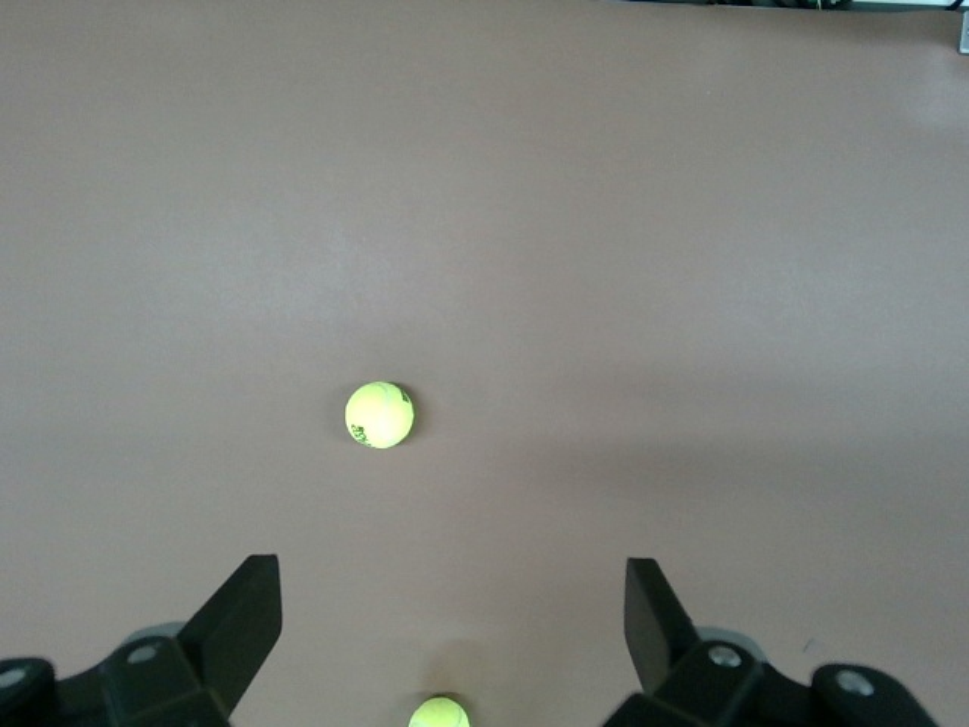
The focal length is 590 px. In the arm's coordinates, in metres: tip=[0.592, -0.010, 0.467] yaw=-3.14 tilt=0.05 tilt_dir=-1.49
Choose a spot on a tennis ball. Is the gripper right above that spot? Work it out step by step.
Tennis ball: pixel (379, 408)
Spot straight below the gripper: (482, 408)
Offset right in the picture ≈ -0.101 m
Offset up in the picture ≈ 0.007 m
Picture right, in the arm's axes = (cos(yaw), sin(yaw)) = (cos(-3.14), sin(-3.14)) = (-1.000, -0.002)
Picture up, in the arm's axes = (-sin(yaw), cos(yaw)) = (0.002, -1.000)
Move = offset right × picture right + offset up × picture up = -0.101 × (-1.000, -0.002) + 0.007 × (0.002, -1.000) = (0.101, -0.007) m
Target = tip + move = (0.592, -0.010) + (0.101, -0.007) = (0.693, -0.017) m
Distance to move = √(0.101² + (-0.007)²) = 0.101 m
Lined up (within 0.02 m)? 0.101 ≥ 0.02, so no
